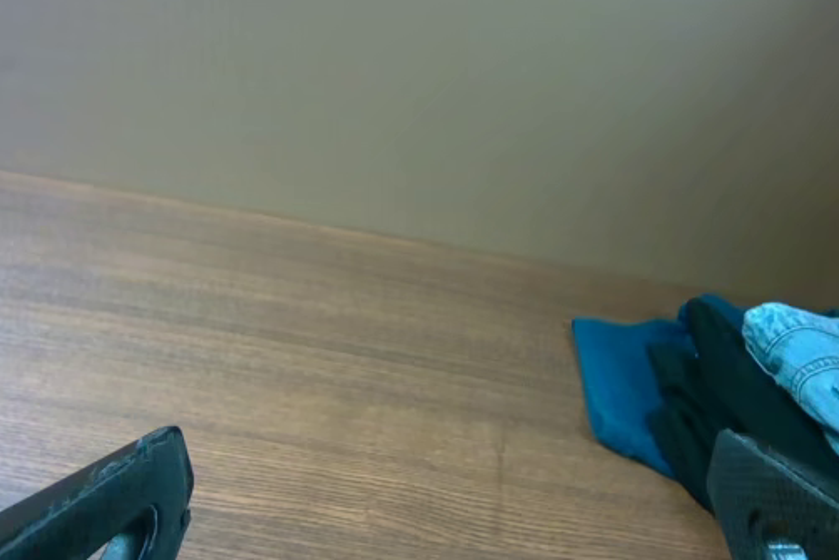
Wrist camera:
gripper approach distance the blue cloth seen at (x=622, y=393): 10.6 inches
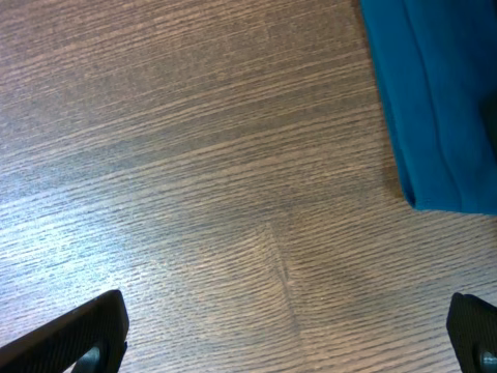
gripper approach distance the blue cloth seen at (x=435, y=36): 4.0 inches
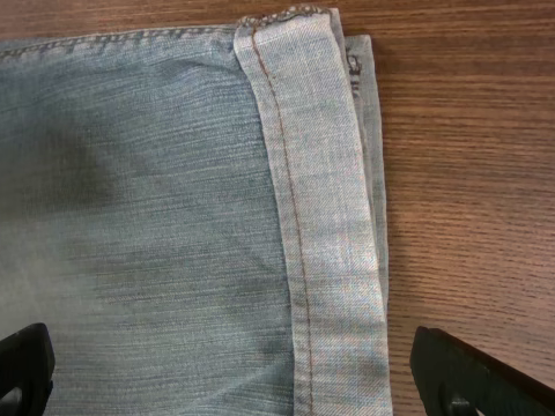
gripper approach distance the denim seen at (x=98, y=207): 3.3 inches
